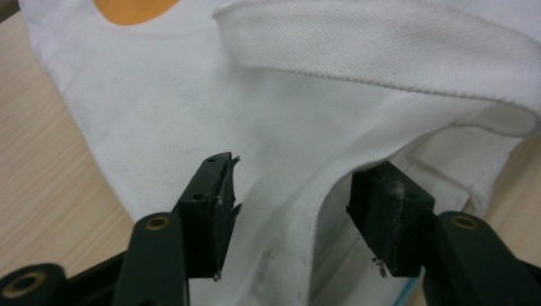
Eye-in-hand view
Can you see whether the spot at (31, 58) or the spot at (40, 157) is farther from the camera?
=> The spot at (31, 58)
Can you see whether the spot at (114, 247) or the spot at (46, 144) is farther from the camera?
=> The spot at (46, 144)
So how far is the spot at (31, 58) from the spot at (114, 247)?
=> Approx. 0.264 m
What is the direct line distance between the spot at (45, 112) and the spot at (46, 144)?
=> Approx. 0.041 m
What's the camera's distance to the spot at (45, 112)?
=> Approx. 0.237 m
